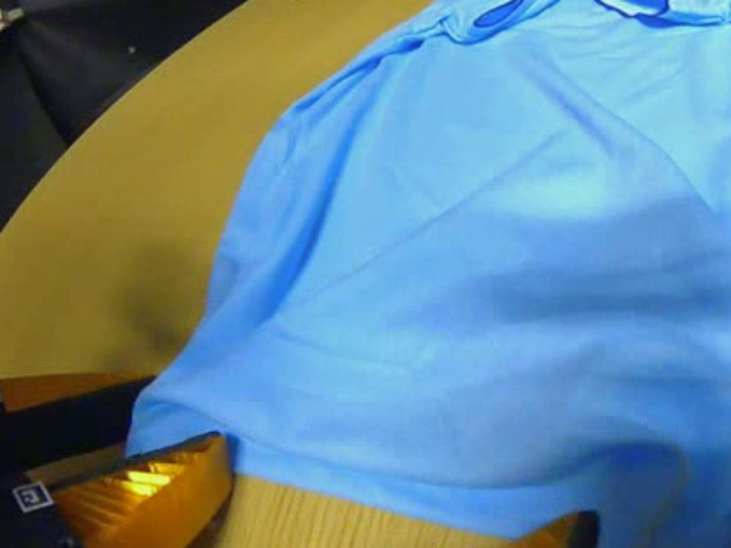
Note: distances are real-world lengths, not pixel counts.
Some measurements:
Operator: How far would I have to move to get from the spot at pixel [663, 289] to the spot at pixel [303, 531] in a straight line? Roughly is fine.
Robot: Looks like 15 cm.
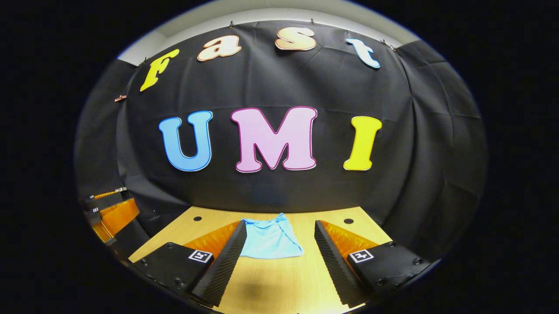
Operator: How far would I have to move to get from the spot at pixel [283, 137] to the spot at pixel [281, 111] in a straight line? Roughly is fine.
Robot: Looks like 12 cm.
